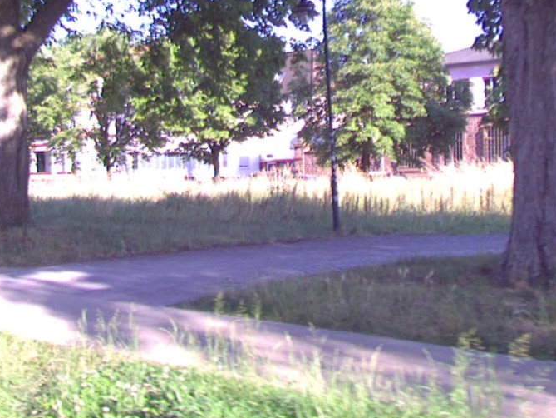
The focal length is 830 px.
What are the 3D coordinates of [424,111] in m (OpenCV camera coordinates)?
(6.48, -4.19, 36.73)

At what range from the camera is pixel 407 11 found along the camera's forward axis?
37994mm

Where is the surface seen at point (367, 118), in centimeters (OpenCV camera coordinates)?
(413, -407, 3815)

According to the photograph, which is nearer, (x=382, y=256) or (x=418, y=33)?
(x=382, y=256)

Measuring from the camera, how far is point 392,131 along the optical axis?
36.5 meters

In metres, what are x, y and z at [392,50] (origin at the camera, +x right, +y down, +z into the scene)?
(5.15, -6.91, 36.97)

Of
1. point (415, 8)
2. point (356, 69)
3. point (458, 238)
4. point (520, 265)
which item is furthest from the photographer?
point (415, 8)

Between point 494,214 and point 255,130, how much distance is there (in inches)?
1077

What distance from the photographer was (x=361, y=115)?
37501 mm

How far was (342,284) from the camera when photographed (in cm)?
862

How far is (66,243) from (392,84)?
87.4 feet

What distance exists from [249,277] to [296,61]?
7799mm

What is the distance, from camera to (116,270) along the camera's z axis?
37.1 ft

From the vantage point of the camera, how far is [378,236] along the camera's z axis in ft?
43.4

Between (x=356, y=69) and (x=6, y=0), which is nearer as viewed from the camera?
(x=6, y=0)

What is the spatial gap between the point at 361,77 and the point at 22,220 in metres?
25.6

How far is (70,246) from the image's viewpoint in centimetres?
1307

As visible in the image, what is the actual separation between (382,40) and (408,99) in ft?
9.31

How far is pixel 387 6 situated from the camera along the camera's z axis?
37.5 m

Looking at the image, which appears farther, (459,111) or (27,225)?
(459,111)

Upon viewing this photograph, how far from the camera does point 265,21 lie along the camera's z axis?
16.4 meters

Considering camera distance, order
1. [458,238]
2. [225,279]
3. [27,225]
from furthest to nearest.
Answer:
[27,225] > [458,238] > [225,279]

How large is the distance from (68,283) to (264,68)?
24.7 ft
